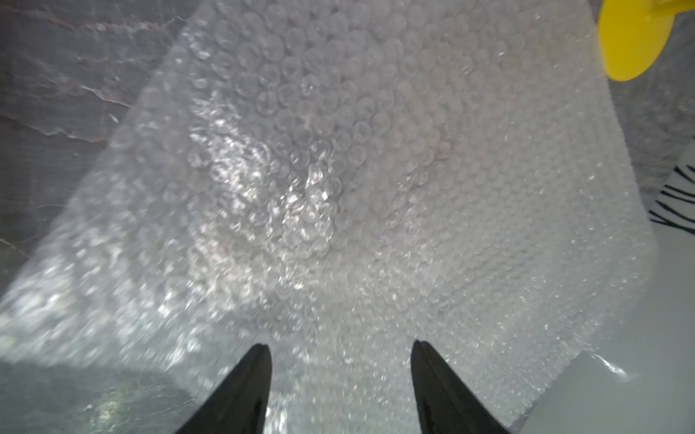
The approach-axis offset between the TCP and the bubble wrap tube is 0.070 metres.
The left/right displacement of the bubble wrap tube relative to the tool tip is 0.010 metres right.
In the gripper frame, the vertical correction needed to align with the bubble wrap tube is 0.042 metres up.
